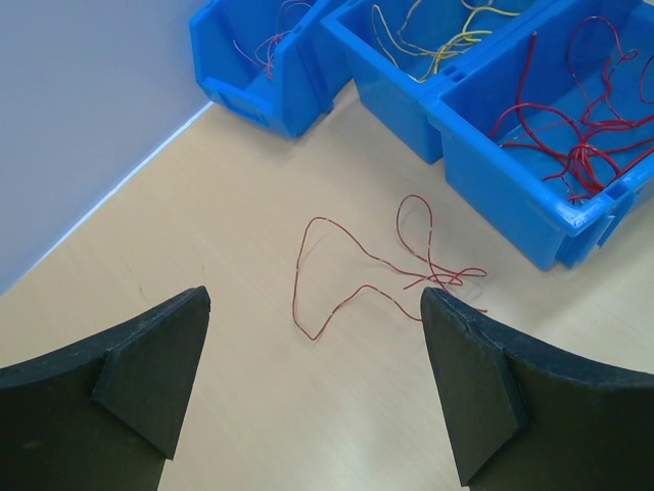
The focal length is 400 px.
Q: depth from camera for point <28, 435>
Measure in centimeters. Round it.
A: 6
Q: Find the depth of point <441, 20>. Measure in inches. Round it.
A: 18
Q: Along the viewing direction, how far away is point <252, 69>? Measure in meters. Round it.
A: 0.53
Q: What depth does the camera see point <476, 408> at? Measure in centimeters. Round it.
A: 10
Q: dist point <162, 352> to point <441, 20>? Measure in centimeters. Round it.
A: 48
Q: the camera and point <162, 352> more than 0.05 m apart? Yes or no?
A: yes
